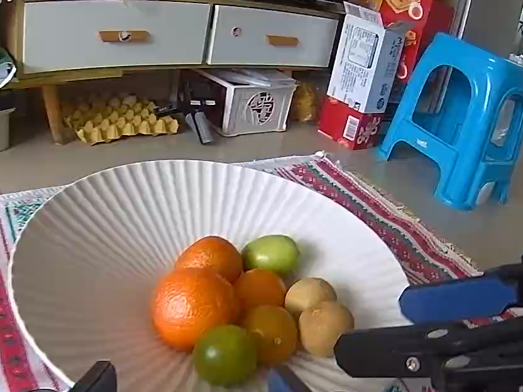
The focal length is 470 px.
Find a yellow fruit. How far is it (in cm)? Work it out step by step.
Location: (330, 319)
Edge pixels: (305, 349), (340, 303)
Size in pixels = sqrt((340 - 305)**2 + (349 - 303)**2) = 58 px
Actual size ~ 2.7 cm
Depth = focal length * actual size / size in pixels = 470 * 2.7 / 58 = 21.9 cm
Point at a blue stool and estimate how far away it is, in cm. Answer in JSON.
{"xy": [483, 89], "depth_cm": 103.4}
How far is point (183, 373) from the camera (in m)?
0.21
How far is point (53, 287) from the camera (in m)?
0.22
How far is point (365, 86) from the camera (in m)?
1.27
